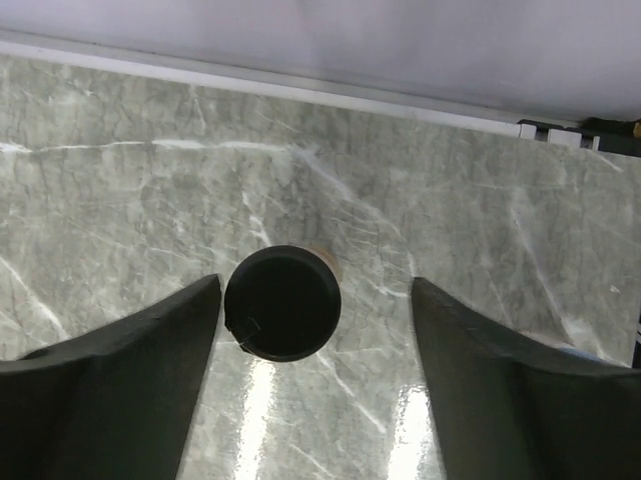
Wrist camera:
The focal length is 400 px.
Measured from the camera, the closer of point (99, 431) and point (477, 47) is point (99, 431).
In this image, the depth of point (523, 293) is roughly 23.7 centimetres.
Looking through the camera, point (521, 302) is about 23.7 centimetres away.
